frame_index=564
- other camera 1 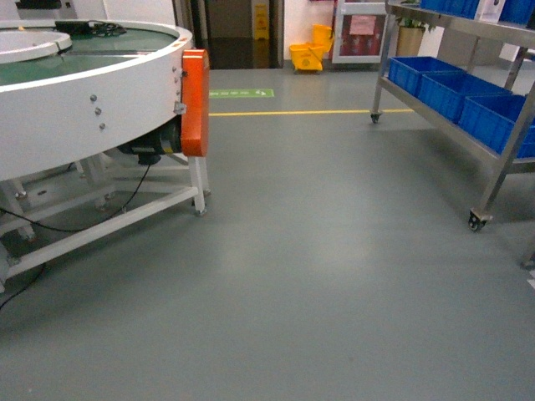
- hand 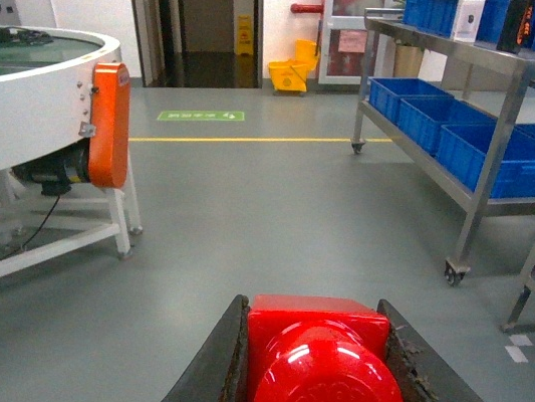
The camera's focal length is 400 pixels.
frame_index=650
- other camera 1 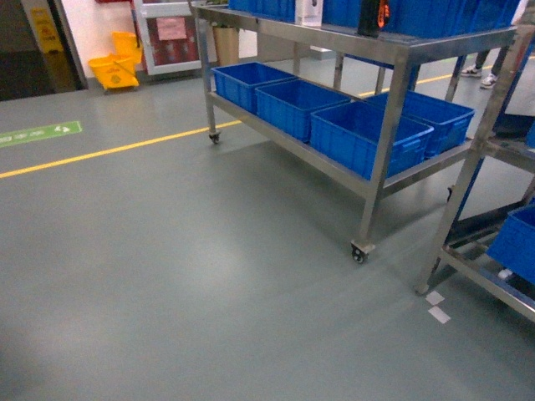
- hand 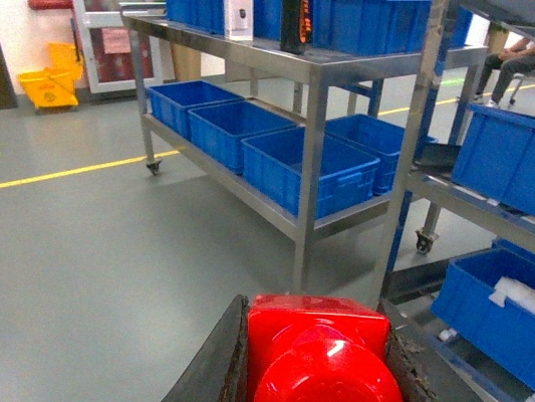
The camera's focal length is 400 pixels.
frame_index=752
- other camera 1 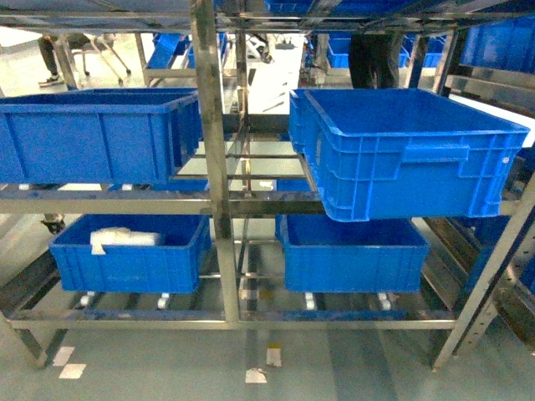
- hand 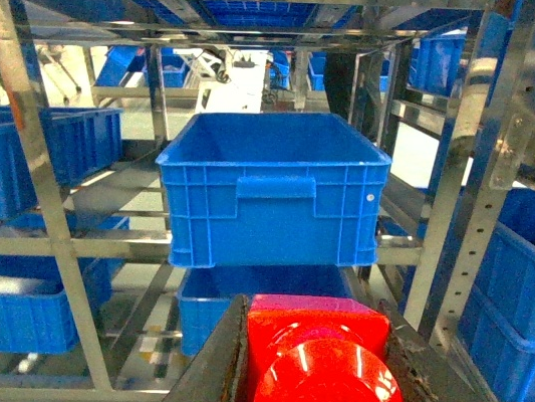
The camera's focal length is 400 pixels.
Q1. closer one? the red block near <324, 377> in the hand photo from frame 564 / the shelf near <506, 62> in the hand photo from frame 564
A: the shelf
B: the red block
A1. B

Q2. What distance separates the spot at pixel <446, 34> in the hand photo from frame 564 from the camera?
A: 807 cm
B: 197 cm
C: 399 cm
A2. B

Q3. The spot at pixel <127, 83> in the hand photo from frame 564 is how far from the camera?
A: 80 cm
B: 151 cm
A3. B

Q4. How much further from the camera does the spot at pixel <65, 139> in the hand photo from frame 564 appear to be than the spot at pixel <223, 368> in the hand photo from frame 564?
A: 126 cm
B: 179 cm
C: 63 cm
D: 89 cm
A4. A

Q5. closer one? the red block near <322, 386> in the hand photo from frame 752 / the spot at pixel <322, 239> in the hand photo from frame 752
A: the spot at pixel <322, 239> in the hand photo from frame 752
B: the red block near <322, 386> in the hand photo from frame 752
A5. B

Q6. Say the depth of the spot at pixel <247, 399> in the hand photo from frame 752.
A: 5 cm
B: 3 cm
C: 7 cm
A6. C

